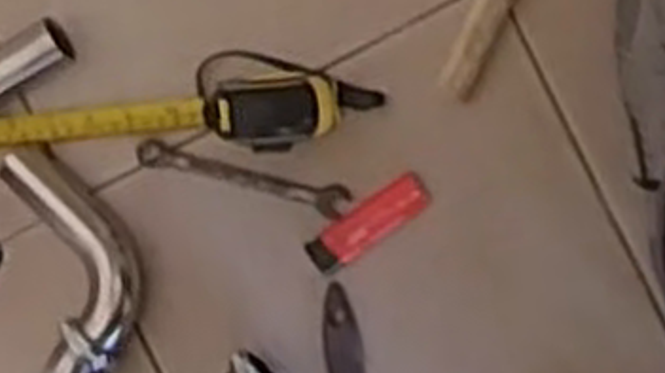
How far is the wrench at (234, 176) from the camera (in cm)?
90.1
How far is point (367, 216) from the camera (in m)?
0.881
